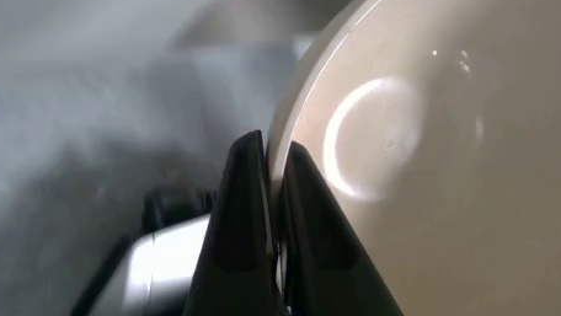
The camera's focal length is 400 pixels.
Between the spot at (158, 158) and the spot at (455, 144), the object deeper in the scene is the spot at (158, 158).
Between the spot at (197, 220) and the spot at (52, 22), the object deeper in the scene is the spot at (197, 220).
Between the spot at (532, 282) and the spot at (22, 292), the object deeper in the scene is the spot at (22, 292).
